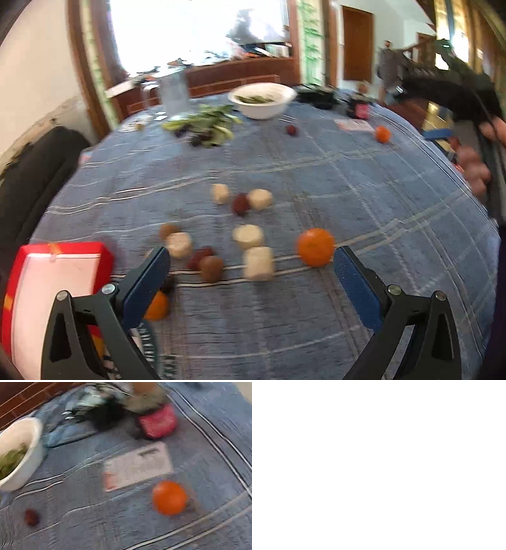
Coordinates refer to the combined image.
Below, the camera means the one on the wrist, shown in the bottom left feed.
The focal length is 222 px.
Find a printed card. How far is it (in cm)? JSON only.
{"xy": [137, 467], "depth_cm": 26.9}
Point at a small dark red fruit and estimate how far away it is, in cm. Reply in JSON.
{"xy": [32, 517], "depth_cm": 28.1}
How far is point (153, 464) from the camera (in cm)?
26.1
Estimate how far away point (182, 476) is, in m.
0.23
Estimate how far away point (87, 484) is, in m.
0.29
